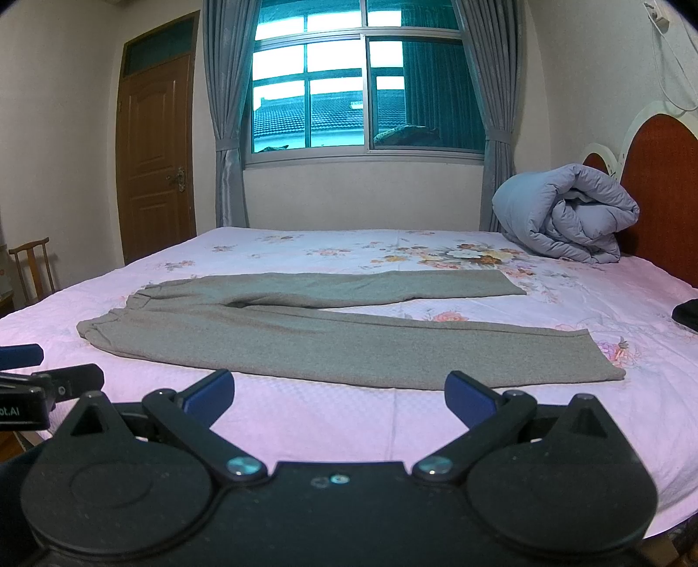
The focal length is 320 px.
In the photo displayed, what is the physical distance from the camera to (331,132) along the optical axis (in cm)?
195.9

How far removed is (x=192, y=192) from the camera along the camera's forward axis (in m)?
2.066

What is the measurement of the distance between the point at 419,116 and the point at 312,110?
0.714m

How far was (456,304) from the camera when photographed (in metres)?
0.588

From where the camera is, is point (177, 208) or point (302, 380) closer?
point (302, 380)

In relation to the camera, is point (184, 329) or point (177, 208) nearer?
point (184, 329)

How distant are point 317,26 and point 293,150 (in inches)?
38.15

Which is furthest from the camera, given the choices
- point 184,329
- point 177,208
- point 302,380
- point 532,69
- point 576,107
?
point 177,208

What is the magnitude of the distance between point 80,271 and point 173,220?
899 mm

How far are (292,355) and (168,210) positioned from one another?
7.388 feet

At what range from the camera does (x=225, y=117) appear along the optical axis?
1757 mm

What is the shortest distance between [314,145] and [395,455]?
2.100m

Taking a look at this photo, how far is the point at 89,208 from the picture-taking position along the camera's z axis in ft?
6.398

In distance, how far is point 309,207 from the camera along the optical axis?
2016mm

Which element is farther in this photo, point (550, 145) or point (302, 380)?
point (550, 145)

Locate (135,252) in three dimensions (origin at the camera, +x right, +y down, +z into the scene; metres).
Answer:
(-1.740, -0.386, 2.284)

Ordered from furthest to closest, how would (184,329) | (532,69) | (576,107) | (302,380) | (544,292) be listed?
(532,69), (576,107), (544,292), (184,329), (302,380)

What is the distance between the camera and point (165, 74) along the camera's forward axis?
70.17 inches

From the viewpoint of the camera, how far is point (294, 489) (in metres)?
0.051

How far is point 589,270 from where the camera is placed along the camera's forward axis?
2.695 feet

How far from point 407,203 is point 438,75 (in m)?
0.935

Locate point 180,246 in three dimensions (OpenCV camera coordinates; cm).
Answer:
(-70.5, -22.6, 126.0)

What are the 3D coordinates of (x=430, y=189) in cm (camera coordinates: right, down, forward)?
(52.7, -67.3, 189.2)
